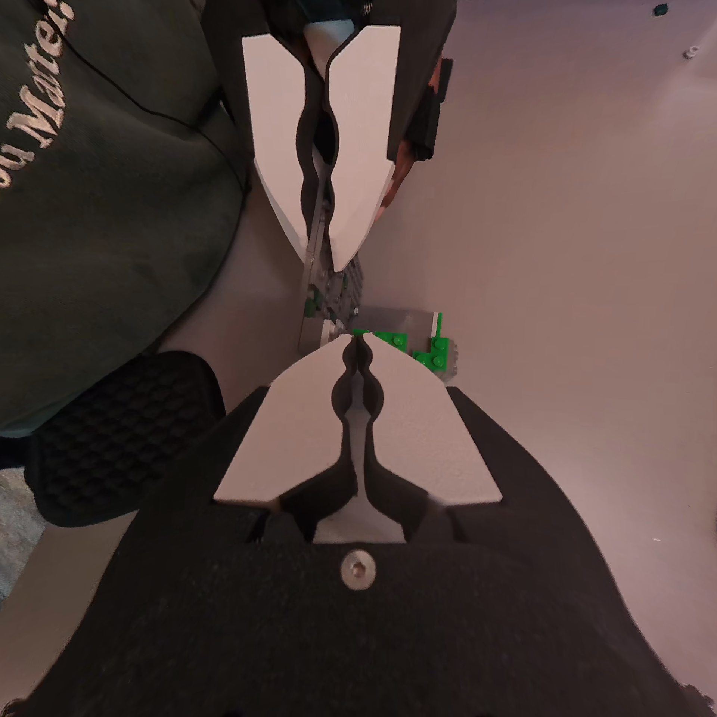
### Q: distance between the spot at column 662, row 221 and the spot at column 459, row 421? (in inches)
11.9 inches

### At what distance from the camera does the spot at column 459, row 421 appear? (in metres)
0.084 metres

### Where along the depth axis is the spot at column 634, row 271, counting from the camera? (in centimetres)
24.3 centimetres

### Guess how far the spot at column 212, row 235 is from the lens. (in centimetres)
26.6 centimetres

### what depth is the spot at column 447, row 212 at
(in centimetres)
27.4 centimetres

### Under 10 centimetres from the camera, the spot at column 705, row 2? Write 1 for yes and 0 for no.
0

